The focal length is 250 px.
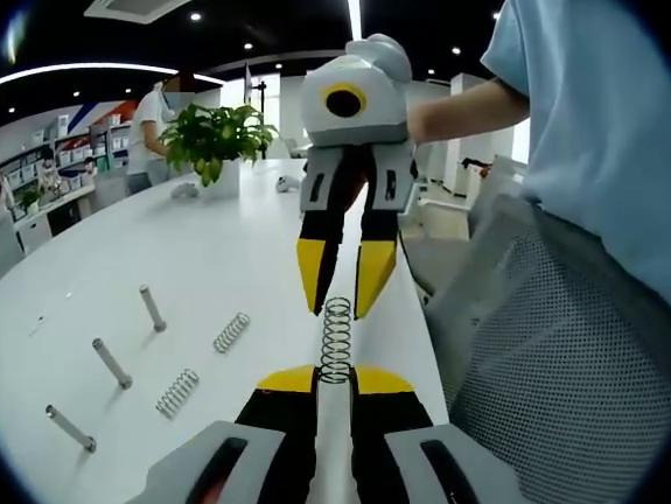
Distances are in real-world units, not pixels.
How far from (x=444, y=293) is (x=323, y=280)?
18.2 centimetres

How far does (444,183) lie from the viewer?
4538 millimetres

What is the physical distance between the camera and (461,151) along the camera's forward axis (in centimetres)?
383.0

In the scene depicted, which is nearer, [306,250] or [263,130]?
[306,250]

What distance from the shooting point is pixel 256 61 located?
12.816 ft

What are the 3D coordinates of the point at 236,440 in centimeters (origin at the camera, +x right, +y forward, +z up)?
(-2.7, 4.8, -5.1)

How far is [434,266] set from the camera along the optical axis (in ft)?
3.042

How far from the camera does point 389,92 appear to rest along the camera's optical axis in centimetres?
13.2

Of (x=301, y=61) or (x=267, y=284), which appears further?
(x=301, y=61)

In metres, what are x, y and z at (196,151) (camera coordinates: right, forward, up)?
(-0.405, 0.591, 0.294)

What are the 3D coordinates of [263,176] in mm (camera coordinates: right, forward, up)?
(-346, 1101, 359)

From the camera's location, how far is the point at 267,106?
15.164ft

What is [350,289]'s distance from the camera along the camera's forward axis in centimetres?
31.6

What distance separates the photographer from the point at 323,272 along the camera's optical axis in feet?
0.511

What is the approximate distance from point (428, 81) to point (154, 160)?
17.782 feet

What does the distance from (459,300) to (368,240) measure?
16.6cm

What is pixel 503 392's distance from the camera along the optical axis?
0.142 metres

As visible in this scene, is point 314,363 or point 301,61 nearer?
point 314,363

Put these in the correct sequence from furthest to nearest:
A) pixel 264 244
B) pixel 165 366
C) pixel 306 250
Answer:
pixel 264 244 > pixel 165 366 > pixel 306 250

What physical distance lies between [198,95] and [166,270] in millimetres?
6590

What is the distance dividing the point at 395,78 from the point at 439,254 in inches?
38.75

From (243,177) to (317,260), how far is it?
3.558ft

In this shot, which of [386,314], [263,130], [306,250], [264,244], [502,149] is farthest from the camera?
[502,149]
